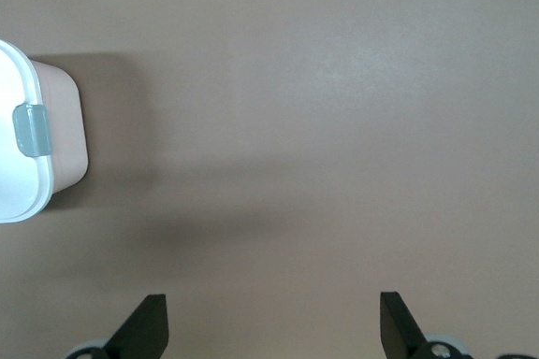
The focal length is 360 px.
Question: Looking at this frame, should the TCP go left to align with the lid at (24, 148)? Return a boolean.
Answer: True

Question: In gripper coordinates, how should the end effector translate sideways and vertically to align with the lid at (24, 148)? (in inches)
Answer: You'd move 12.8 inches to the left and 2.0 inches up.

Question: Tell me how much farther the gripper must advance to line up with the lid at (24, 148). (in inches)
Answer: About 11.4 inches along the axis.

